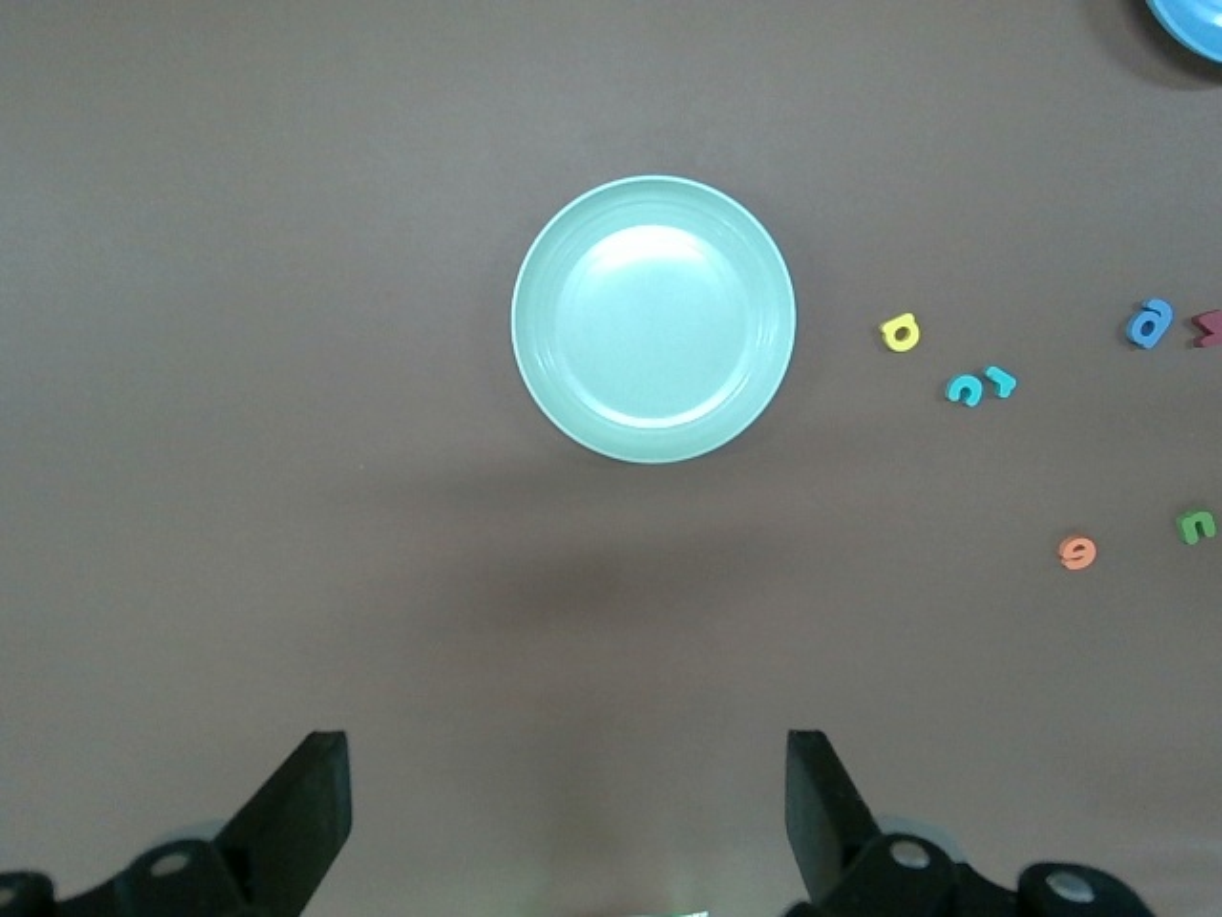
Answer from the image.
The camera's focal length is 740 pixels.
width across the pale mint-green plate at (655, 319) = 19.7 cm
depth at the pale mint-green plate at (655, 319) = 53.3 cm
